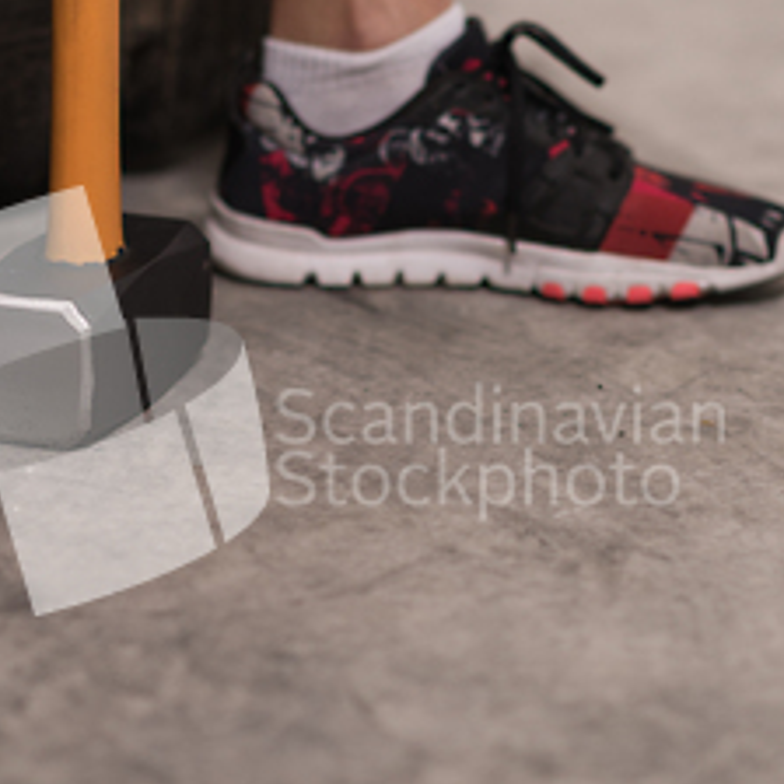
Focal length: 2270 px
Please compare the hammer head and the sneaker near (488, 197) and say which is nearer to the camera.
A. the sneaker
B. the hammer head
B

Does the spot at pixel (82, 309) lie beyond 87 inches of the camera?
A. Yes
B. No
B

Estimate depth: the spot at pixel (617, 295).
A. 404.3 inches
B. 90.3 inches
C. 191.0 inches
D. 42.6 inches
D

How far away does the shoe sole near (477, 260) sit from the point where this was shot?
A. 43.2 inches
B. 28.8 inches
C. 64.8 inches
A

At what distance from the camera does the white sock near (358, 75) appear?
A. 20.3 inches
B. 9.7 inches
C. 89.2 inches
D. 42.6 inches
D

